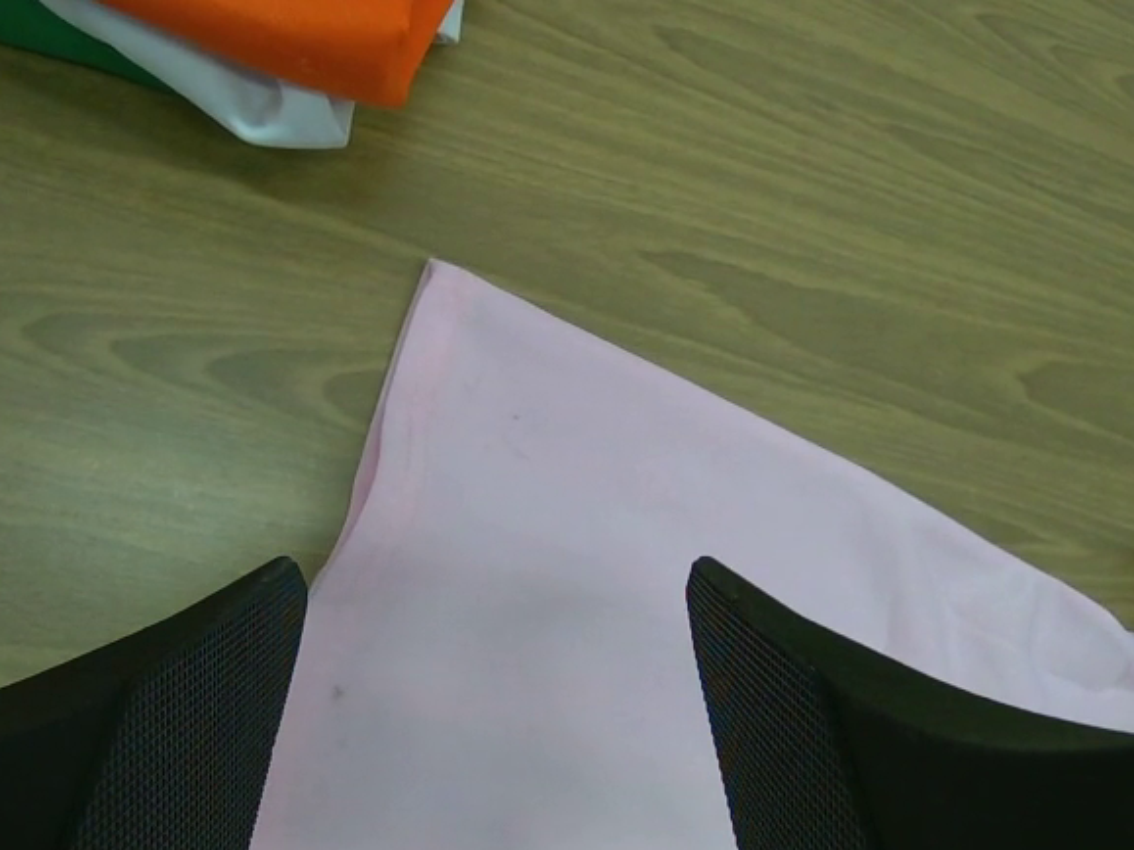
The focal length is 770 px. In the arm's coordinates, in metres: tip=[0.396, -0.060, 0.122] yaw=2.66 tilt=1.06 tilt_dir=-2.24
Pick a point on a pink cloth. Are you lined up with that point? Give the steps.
Pink cloth: pixel (494, 772)
Spot straight below the gripper: (404, 584)
Gap right in the image ≈ 0.031 m
Gap up in the image ≈ -0.061 m
Image right, in the arm's axes = (cos(yaw), sin(yaw)) = (cos(2.66), sin(2.66)) = (-0.886, 0.463)
Image up, in the arm's axes = (-sin(yaw), cos(yaw)) = (-0.463, -0.886)
Move = gap right · image right + gap up · image up = 0.031 · (-0.886, 0.463) + (-0.061) · (-0.463, -0.886) = (0.001, 0.068) m
Goal = tip + move = (0.396, -0.060) + (0.001, 0.068) = (0.397, 0.008) m
Distance to move = √(0.001² + 0.068²) = 0.068 m
Lined up (within 0.02 m)? 0.068 ≥ 0.02, so no
